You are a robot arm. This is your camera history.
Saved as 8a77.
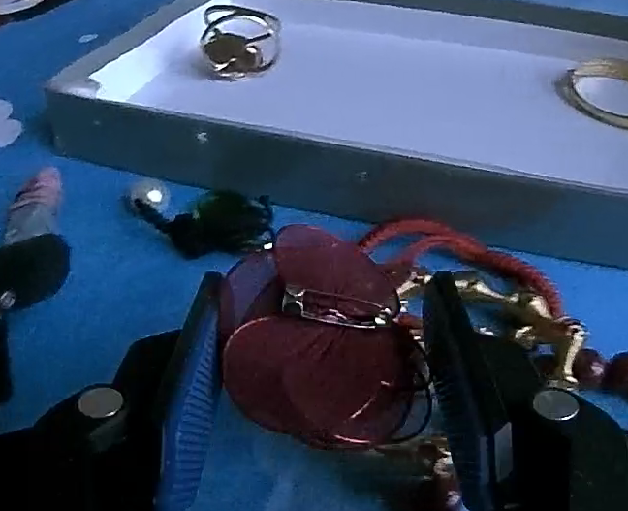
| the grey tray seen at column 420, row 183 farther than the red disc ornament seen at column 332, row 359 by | 8 centimeters. |
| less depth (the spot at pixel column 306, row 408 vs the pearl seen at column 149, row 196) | The spot at pixel column 306, row 408. |
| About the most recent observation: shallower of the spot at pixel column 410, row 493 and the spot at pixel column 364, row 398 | The spot at pixel column 364, row 398. |
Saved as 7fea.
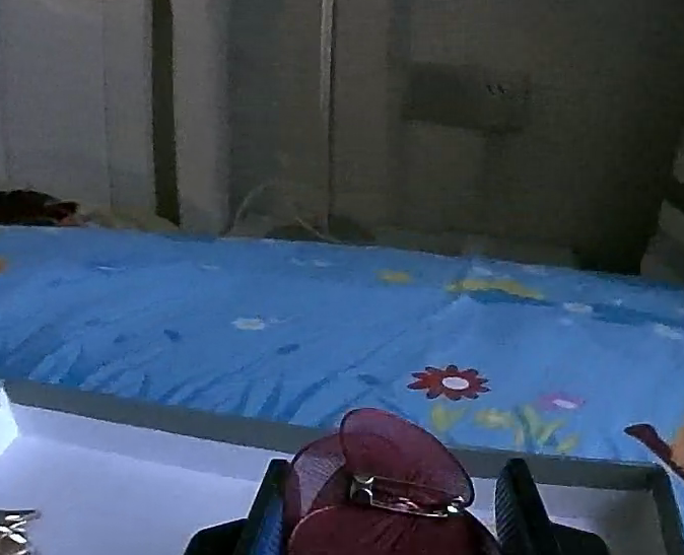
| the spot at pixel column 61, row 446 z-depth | 26 centimeters. |
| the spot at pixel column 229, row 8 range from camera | 86 centimeters. |
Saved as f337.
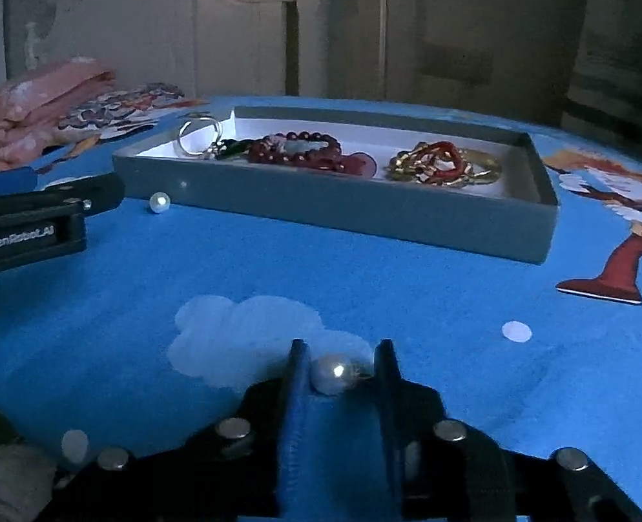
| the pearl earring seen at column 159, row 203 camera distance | 24 centimeters. |
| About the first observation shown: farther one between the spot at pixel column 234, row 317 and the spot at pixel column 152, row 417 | The spot at pixel column 234, row 317. |
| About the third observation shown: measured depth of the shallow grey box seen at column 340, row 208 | 21 centimeters. |
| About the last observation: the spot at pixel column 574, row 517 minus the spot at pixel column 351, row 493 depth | -5 centimeters. |
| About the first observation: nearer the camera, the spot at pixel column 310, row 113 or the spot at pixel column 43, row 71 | The spot at pixel column 310, row 113. |
